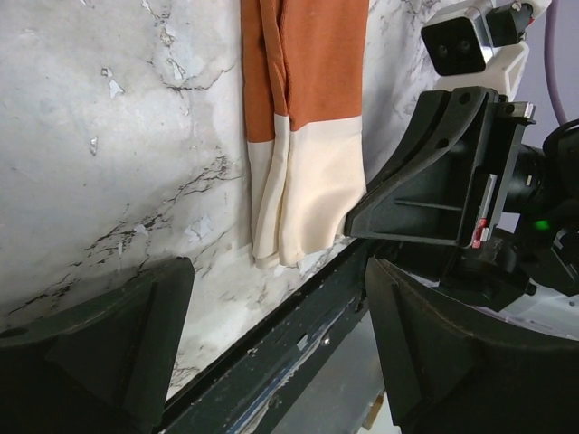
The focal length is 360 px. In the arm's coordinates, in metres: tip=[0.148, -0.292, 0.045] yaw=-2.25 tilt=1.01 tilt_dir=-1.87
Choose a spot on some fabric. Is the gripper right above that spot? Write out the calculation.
Fabric: at (302, 44)
Going straight down, the gripper lands at: (214, 238)
Error right in the picture ≈ 0.048 m
Error up in the picture ≈ 0.080 m
Picture right, in the arm's axes = (cos(yaw), sin(yaw)) = (cos(-2.25), sin(-2.25)) = (-0.628, -0.778)
Picture up, in the arm's axes = (-sin(yaw), cos(yaw)) = (0.778, -0.628)
Move = error right × picture right + error up × picture up = 0.048 × (-0.628, -0.778) + 0.080 × (0.778, -0.628) = (0.032, -0.088) m
Target = tip + move = (0.148, -0.292) + (0.032, -0.088) = (0.180, -0.380) m
Length of the move = √(0.032² + (-0.088)²) = 0.094 m
Lined up (within 0.02 m)? 0.094 ≥ 0.02, so no
